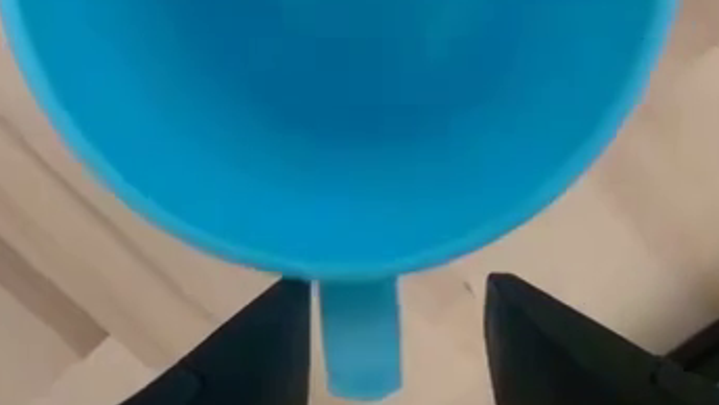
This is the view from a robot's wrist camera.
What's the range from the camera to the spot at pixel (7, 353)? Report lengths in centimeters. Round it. About 21 cm
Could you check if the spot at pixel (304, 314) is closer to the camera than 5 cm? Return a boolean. False
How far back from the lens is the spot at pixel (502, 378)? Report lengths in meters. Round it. About 0.10 m
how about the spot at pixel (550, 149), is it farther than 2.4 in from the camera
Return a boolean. True
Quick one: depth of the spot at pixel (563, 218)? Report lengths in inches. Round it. About 8 in
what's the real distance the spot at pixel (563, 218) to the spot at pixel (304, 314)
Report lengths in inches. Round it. About 5 in
